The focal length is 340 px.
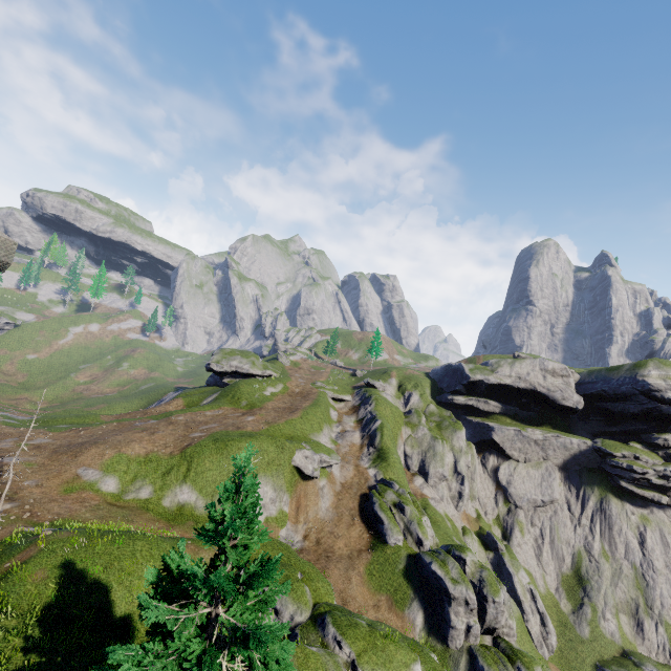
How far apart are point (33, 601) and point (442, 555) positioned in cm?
2809

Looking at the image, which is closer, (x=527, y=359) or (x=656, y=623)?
(x=656, y=623)

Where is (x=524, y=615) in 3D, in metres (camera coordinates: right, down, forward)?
(23.62, 35.00, 41.88)

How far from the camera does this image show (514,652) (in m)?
24.9

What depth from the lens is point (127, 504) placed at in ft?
95.3

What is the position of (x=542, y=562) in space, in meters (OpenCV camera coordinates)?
(31.25, 34.25, 50.62)

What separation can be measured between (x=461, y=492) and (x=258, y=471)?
107ft

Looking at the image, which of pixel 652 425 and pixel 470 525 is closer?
pixel 470 525

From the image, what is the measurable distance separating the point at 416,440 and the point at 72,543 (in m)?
47.4

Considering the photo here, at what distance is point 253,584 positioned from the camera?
30.6ft

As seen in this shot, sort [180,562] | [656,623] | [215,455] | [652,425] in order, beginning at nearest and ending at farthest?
[180,562] → [215,455] → [656,623] → [652,425]

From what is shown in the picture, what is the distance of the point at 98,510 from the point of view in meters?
27.0

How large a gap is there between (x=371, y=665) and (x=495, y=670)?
13935mm

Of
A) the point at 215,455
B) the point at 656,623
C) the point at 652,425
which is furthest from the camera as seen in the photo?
the point at 652,425

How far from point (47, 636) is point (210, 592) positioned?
1198cm

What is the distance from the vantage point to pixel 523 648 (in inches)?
1505

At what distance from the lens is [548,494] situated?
54812mm

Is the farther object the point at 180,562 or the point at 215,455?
the point at 215,455

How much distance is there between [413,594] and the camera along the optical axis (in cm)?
2861

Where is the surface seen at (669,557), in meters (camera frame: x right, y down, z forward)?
(49.02, 32.55, 49.25)

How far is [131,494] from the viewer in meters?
30.1

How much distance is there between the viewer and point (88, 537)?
19641 millimetres

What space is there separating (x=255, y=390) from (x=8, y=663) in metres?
40.3
